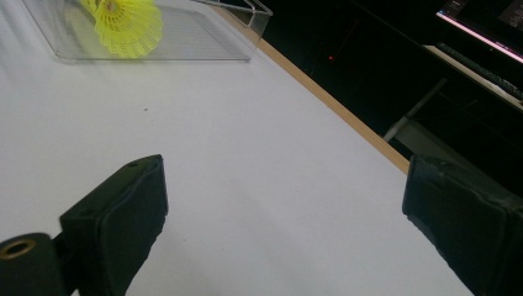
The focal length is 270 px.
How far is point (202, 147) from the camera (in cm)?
24.2
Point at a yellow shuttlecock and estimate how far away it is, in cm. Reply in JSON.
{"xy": [127, 26], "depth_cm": 25.8}
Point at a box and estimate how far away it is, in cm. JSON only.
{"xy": [211, 28], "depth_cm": 32.0}
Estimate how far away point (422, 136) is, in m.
1.48
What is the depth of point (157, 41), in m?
0.28
